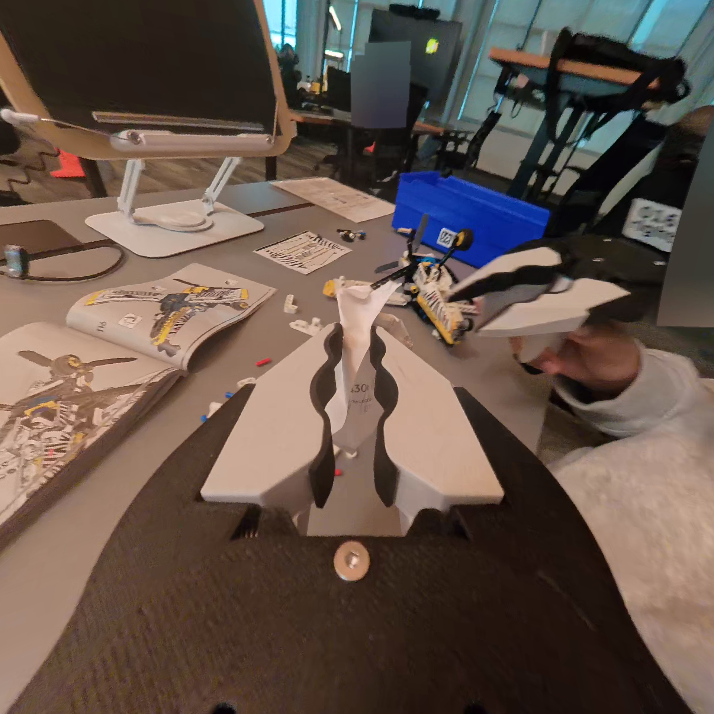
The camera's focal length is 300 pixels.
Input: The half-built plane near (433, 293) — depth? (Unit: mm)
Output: It's 383mm away.
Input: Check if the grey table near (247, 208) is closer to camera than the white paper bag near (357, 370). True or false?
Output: False
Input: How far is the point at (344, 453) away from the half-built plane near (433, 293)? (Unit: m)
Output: Close to 0.235m.
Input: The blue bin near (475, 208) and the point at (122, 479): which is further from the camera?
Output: It would be the blue bin near (475, 208).
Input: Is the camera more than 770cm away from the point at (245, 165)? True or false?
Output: False
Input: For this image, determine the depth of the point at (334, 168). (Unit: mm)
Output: Estimated at 3622mm.
